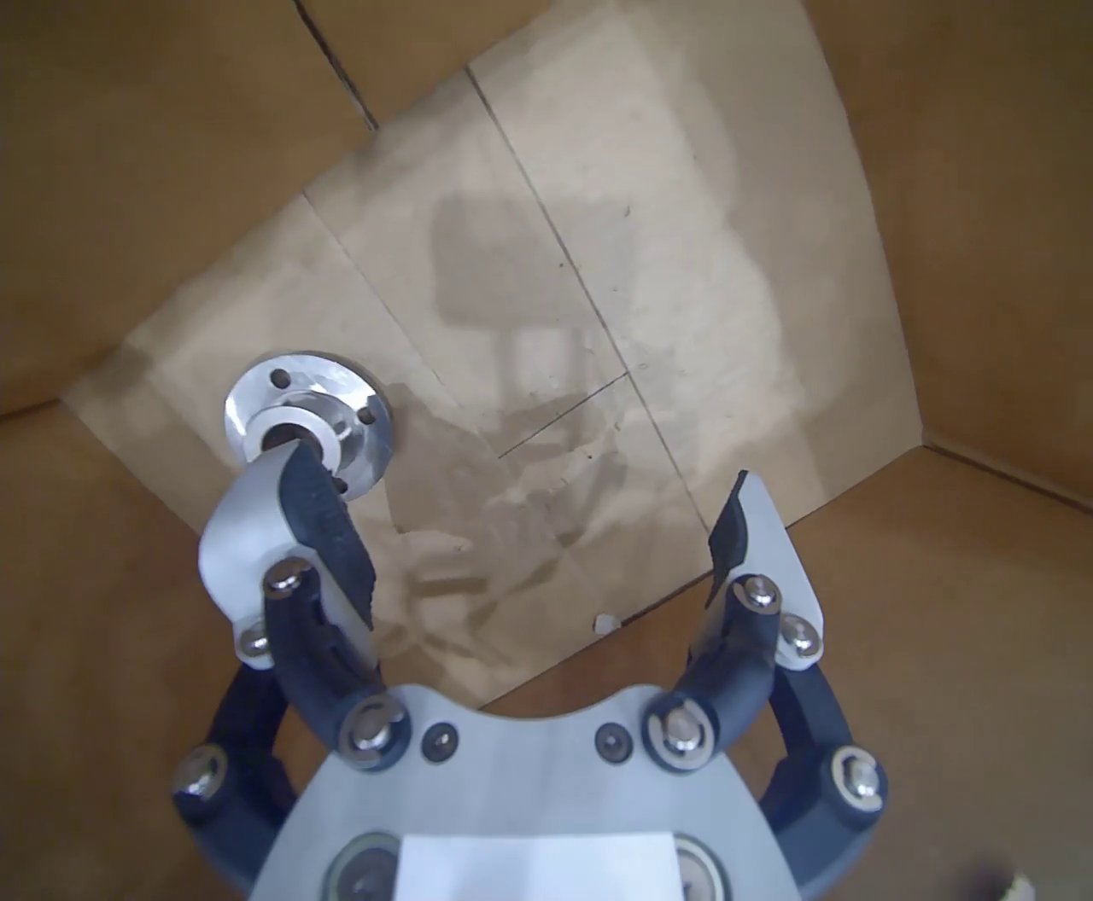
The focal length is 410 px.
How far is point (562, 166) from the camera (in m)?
0.13
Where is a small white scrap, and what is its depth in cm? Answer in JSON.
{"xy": [605, 624], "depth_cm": 20.1}
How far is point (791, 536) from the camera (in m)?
0.19
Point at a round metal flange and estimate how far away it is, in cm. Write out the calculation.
Location: (307, 410)
Opposite edges: (229, 391), (393, 445)
Size in pixels = √((393 - 229)² + (445 - 391)²) = 173 px
Real size ≈ 5.6 cm
Distance from the camera = focal length · real size / size in pixels = 410 · 5.6 / 173 = 13.3 cm
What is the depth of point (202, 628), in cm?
13.2
